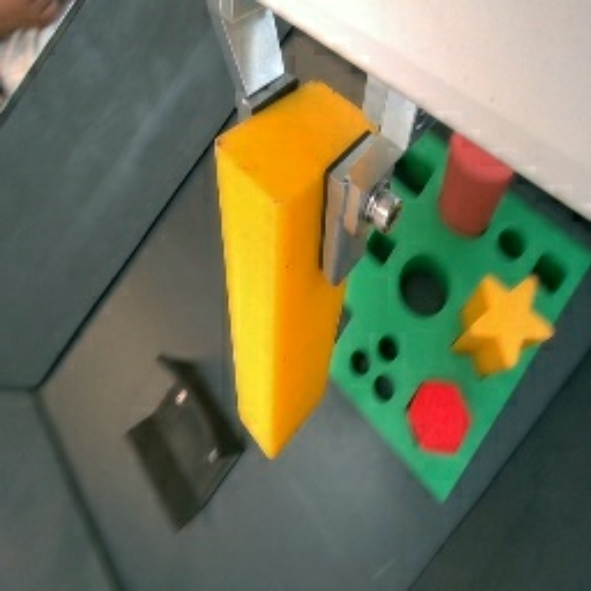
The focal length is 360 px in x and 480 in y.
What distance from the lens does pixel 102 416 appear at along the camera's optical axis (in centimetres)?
52.9

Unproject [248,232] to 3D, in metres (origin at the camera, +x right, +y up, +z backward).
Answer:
(-0.014, 0.016, -0.125)

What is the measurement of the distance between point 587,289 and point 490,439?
159mm

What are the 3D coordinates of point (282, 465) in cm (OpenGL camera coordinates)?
(-0.7, -15.8, -44.5)

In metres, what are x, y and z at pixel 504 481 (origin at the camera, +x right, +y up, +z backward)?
(0.222, -0.144, -0.368)

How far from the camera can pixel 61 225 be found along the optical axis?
520 millimetres

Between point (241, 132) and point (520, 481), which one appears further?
point (520, 481)

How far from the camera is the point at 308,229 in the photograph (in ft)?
0.399

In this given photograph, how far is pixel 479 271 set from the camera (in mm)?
371

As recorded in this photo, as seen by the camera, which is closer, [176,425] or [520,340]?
[520,340]

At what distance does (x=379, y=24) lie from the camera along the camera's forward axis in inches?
2.93

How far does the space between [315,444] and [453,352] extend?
18.0 centimetres

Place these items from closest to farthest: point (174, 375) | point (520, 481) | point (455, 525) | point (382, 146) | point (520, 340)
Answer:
point (382, 146) → point (520, 340) → point (520, 481) → point (455, 525) → point (174, 375)

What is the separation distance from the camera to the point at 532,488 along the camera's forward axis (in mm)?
346

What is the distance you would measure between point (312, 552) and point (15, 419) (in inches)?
18.48

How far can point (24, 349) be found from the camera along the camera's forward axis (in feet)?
1.799

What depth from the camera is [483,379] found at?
0.353 metres

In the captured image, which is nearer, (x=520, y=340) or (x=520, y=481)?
(x=520, y=340)

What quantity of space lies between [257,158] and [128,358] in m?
0.485

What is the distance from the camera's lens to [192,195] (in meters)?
0.546

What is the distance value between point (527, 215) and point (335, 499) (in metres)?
0.312

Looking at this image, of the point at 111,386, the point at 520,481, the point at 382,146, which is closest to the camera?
the point at 382,146

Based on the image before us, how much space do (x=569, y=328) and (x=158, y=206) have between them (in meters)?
0.542
